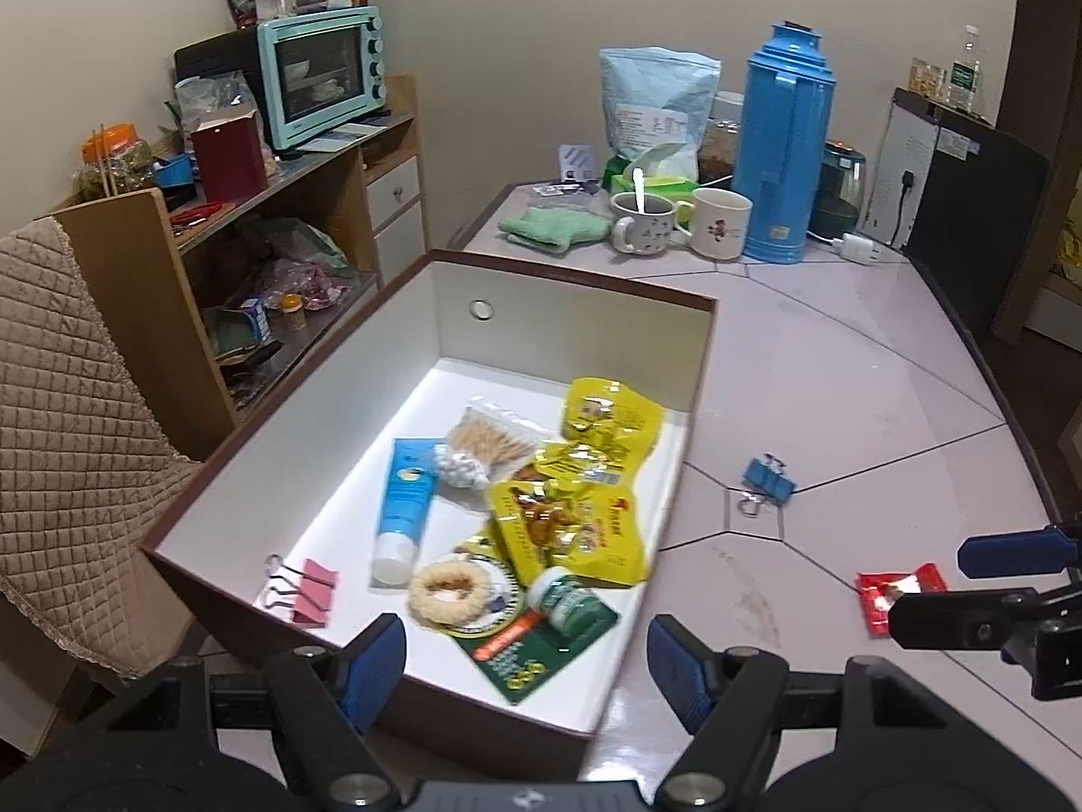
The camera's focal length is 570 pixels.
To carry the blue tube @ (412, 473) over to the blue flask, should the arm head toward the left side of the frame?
No
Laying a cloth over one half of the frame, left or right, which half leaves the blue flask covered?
Right
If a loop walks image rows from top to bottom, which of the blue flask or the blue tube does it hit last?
The blue tube
